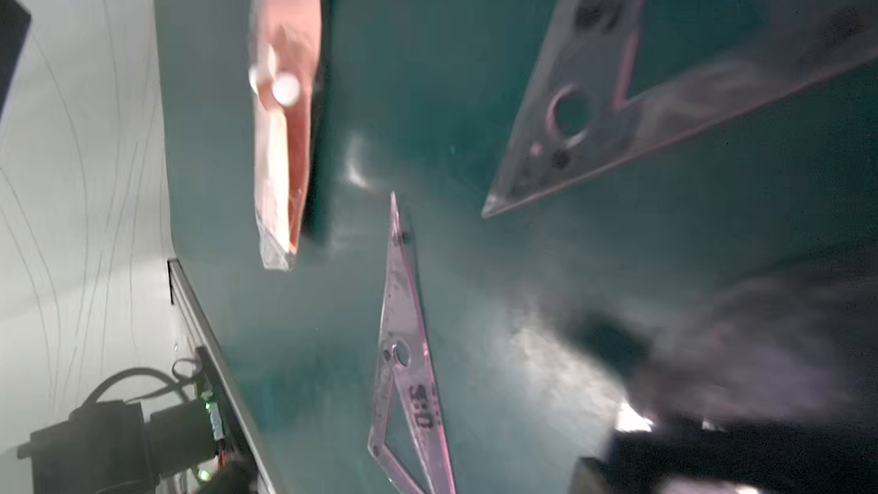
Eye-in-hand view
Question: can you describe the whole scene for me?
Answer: it's a sideways-looking view of a shiny dark green surface with a couple of transparent drawing triangles and an orange-pink packaged item on it. on the left there's a pale area with thin wavy lines, plus a black device with cables and small green lights. the lower right is filled by something dark and blurry close to the camera.

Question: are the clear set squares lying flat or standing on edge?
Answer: they're lying flat on the green surface.

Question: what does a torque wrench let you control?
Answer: how tightly a bolt is turned

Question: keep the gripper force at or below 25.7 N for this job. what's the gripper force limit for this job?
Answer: the gripper force limit is 25.7 N.

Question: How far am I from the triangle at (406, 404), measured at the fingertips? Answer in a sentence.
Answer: Right now, the triangle at (406, 404) is 6.8 centimetres from the gripper tips.

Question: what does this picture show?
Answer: a green surface with two see-through set squares and an orange-pink item in clear wrapping, with some dark blurry shapes at the lower right.

